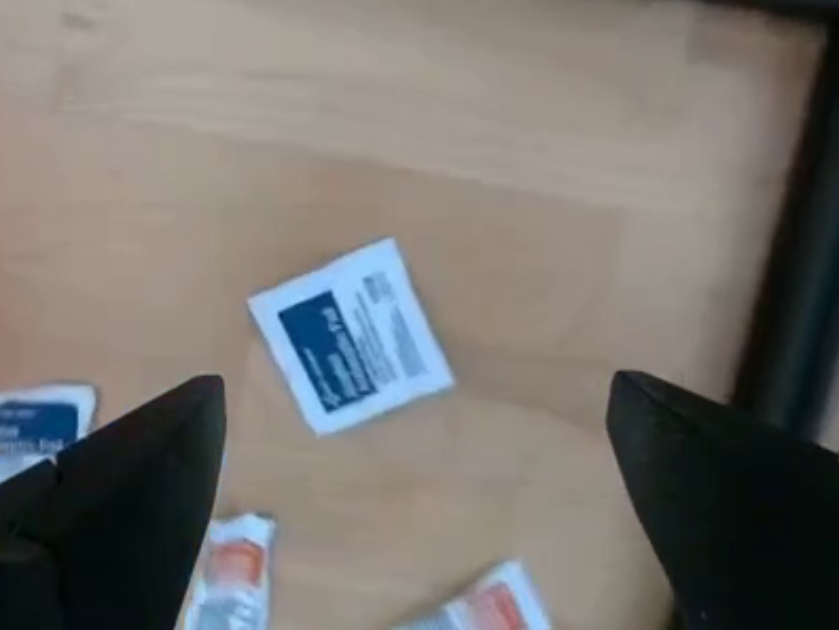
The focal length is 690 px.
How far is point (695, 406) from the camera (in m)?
0.09
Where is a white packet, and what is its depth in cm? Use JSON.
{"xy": [356, 355], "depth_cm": 21.8}
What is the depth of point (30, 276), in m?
0.21
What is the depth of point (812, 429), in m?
0.22
